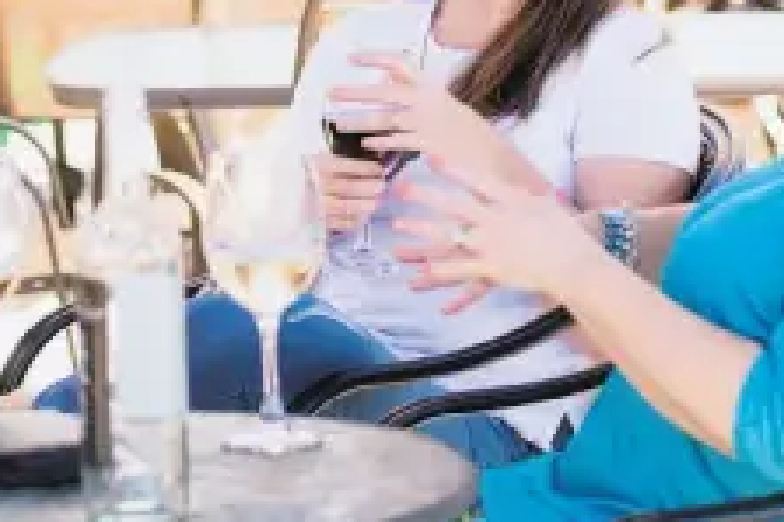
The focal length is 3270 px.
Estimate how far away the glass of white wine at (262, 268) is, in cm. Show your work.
Opposite edges: (268, 126), (266, 455)
Physical span ≈ 25.5 cm
Apparent span = √((268 − 266)² + (455 − 126)²) = 329 px
Depth = focal length × physical span / apparent span = 3270 × 25.5 / 329 = 253.4 cm
